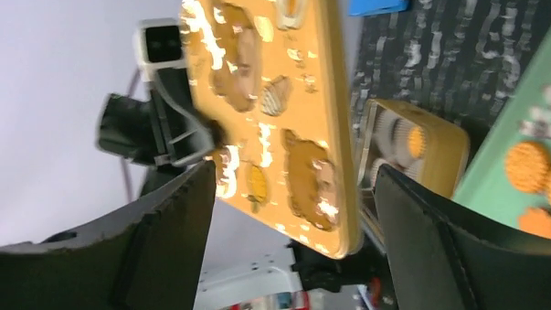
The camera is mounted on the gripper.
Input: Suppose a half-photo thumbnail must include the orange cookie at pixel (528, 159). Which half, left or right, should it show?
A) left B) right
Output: B)
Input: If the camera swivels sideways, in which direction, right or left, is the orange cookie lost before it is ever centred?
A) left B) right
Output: A)
